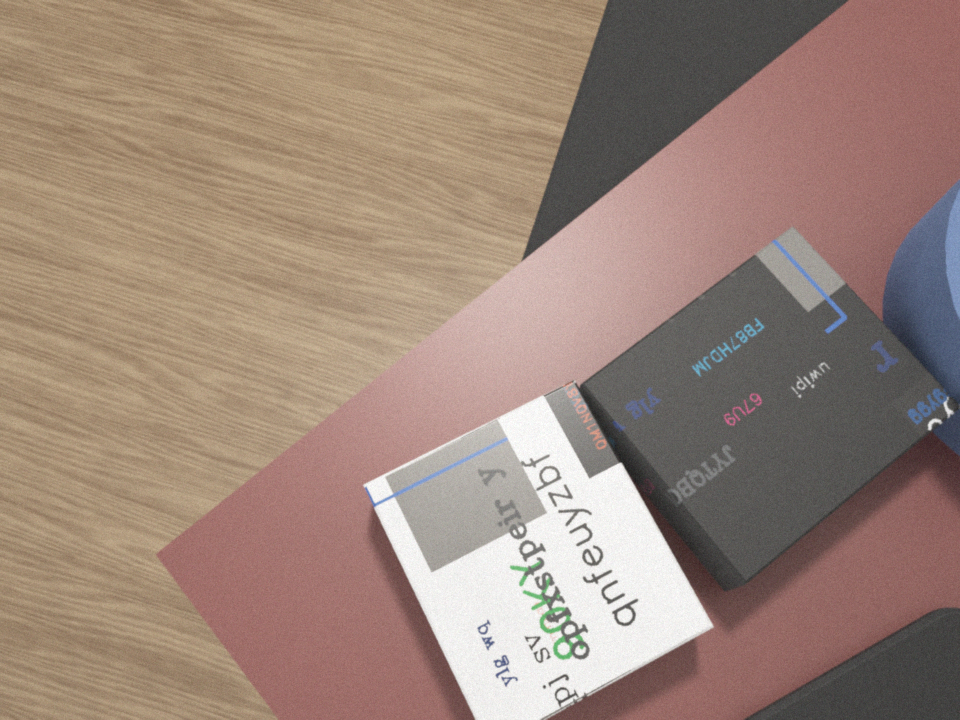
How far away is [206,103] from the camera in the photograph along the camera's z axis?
4.324 feet

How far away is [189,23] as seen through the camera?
135.6cm

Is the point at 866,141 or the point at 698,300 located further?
the point at 866,141

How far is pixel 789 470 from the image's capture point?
0.291 meters

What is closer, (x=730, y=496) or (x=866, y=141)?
(x=730, y=496)

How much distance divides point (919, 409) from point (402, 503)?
6.17 inches

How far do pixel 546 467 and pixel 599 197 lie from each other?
0.109 metres

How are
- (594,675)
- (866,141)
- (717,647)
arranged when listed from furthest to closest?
(866,141)
(717,647)
(594,675)

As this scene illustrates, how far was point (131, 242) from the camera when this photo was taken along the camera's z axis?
125.8 centimetres

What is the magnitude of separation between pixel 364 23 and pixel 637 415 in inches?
46.45

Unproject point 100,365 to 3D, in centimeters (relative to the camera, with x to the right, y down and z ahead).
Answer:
(-46.4, 0.7, 120.9)

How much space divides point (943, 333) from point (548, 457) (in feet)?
0.402

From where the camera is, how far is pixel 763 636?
303 mm

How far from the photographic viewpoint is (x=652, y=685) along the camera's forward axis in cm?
29.8

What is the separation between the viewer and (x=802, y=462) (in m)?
0.291

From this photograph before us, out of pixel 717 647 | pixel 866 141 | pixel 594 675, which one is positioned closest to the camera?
pixel 594 675

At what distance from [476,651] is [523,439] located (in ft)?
0.204

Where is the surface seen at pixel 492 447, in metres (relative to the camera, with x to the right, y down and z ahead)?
(0.004, 0.026, 0.294)

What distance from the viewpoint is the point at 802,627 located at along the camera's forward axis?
303 millimetres

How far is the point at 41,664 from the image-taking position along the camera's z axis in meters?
1.104

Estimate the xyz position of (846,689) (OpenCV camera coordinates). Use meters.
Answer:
(0.108, 0.097, 0.290)

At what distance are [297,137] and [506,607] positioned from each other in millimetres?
1113
